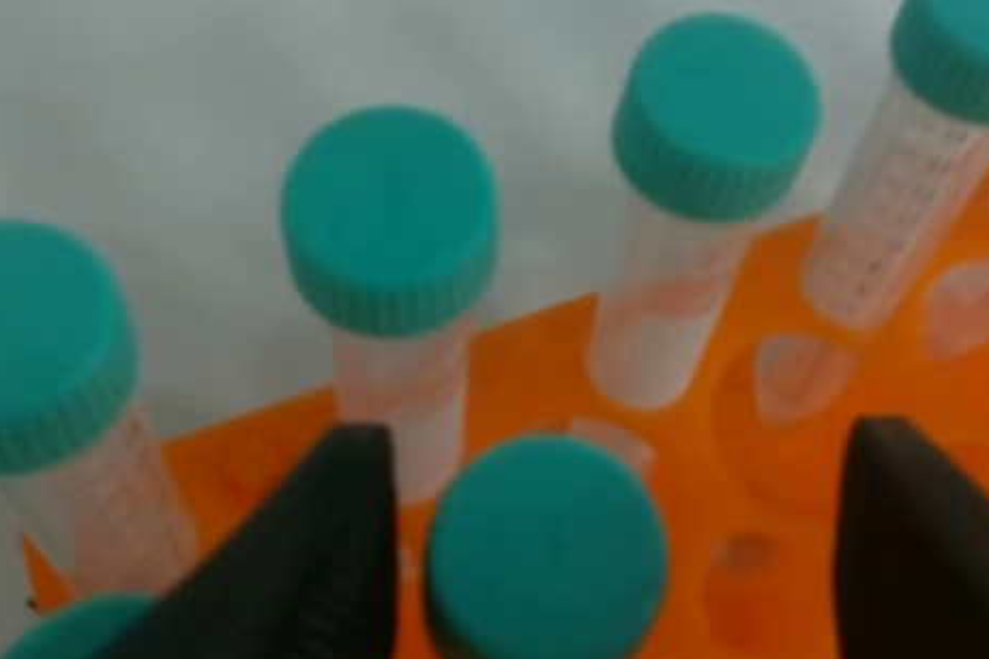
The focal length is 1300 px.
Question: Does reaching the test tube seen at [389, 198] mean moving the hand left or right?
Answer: left

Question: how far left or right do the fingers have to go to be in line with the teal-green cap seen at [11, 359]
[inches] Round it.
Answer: 2 inches left

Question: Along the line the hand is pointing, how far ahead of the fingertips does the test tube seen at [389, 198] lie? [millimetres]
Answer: about 15 millimetres

